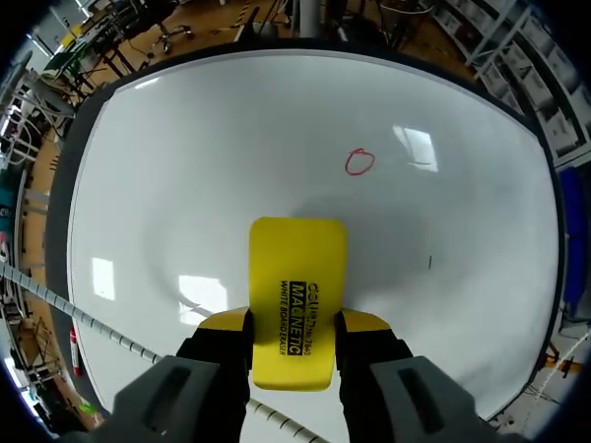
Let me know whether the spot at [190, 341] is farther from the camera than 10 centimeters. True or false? False
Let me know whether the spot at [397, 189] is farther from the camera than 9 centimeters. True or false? True
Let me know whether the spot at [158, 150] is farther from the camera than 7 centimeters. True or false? True
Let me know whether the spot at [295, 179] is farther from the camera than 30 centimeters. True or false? False
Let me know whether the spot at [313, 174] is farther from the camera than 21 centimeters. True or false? False
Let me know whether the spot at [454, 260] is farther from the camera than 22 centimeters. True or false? False
